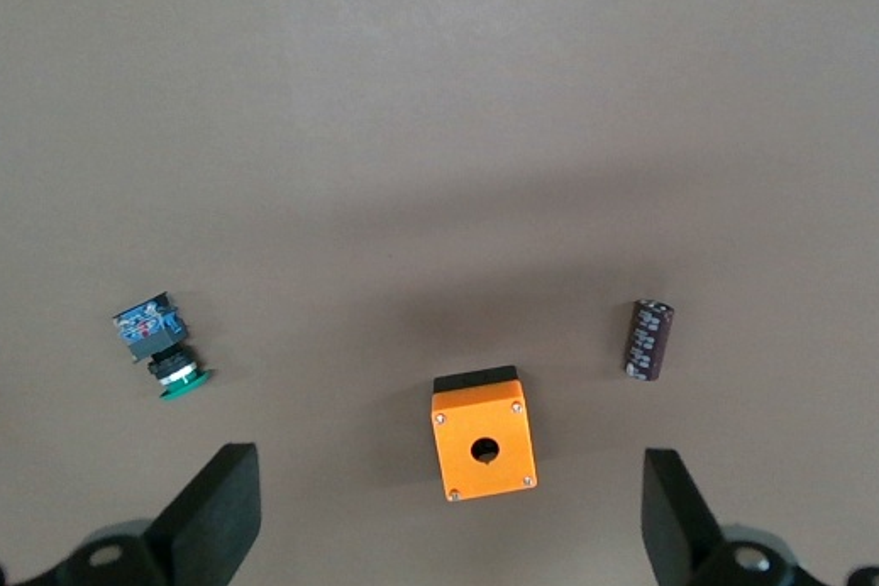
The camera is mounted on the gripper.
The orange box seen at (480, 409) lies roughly 343 mm from the fingertips.
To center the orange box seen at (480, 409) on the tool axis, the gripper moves 2 mm to the left and 117 mm down.
